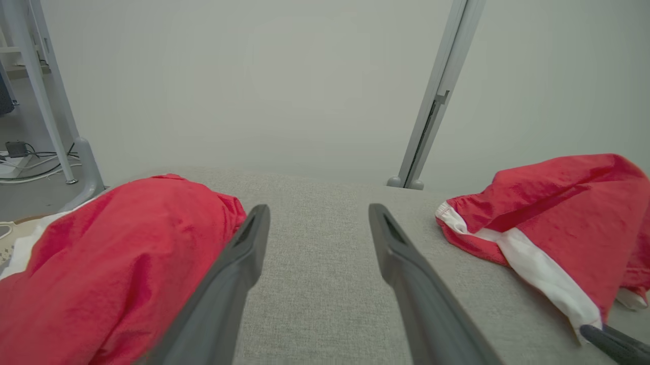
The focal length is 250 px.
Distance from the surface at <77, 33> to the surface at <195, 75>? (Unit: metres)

It's about 0.292 metres.

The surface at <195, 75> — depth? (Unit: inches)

I'd say 24.2 inches.

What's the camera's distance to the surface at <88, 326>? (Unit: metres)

Close to 0.126 metres.

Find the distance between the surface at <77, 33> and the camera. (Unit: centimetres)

Somewhere near 55.8 centimetres.

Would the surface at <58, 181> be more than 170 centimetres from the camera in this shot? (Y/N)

N

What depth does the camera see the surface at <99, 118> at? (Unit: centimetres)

Roughly 66.7 centimetres.

